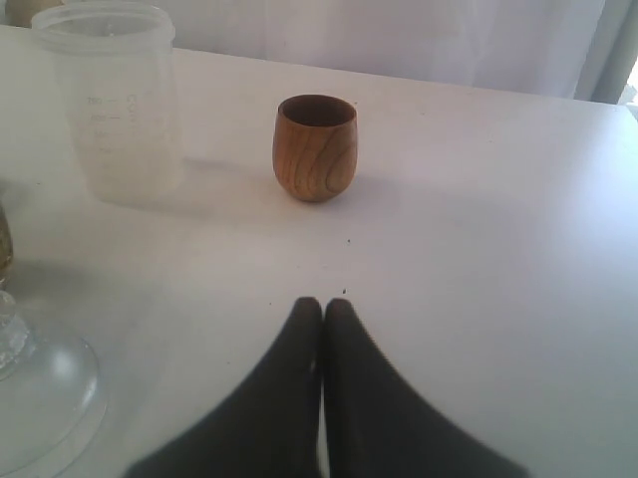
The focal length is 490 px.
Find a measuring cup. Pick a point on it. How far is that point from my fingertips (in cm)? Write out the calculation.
Where the fingertips would meet: pixel (324, 354), depth ~ 12.0 cm
Measuring cup: pixel (112, 47), depth ~ 34.6 cm
Ahead = object depth - fingertip depth = 34.6 - 12.0 = 22.6 cm
Right of the fingertips ~ -14.5 cm
Down from the fingertips ~ -15.2 cm
Total distance = sqrt(ahead**2 + right**2 + down**2) = sqrt(22.6**2 + (-14.5)**2 + (-15.2)**2) = 30.9 cm
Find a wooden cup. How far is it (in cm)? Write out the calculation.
Pixel: (311, 171)
Opposite edges: (315, 95), (315, 201)
Apparent size = 201 - 95 = 106 px
True size ~ 9.5 cm
Distance from the camera = focal length * true size / apparent size = 490 * 9.5 / 106 = 43.9 cm
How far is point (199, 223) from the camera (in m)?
0.41
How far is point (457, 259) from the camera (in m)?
0.39
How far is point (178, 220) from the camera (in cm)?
41.3
